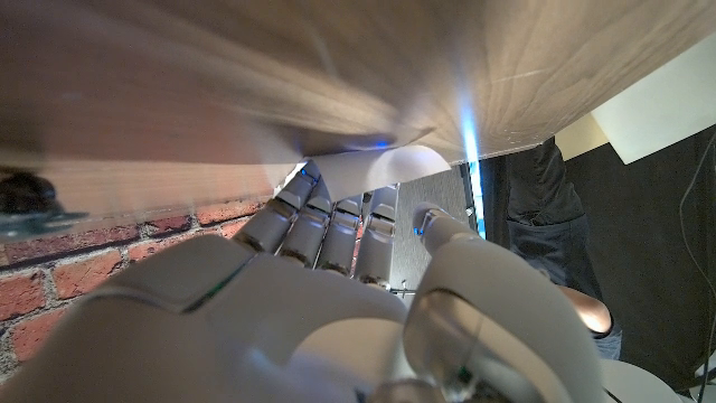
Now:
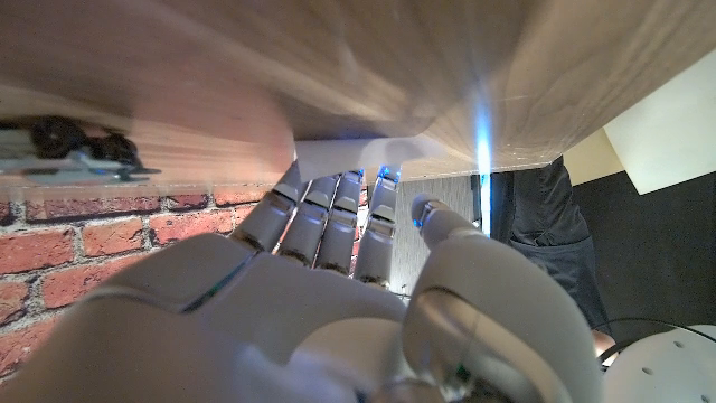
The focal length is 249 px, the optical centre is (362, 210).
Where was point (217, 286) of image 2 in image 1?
on the gripper
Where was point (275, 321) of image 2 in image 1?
on the gripper
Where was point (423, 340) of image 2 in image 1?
on the gripper
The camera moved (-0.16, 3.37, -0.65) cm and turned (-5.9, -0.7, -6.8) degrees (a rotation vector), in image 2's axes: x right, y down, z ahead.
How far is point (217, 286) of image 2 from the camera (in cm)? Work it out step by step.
In image 1: it moves with the camera, so can't triangulate
Depth ≈ 6.2 cm
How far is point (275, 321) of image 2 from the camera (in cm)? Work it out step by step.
In image 1: it moves with the camera, so can't triangulate
Depth ≈ 5.9 cm
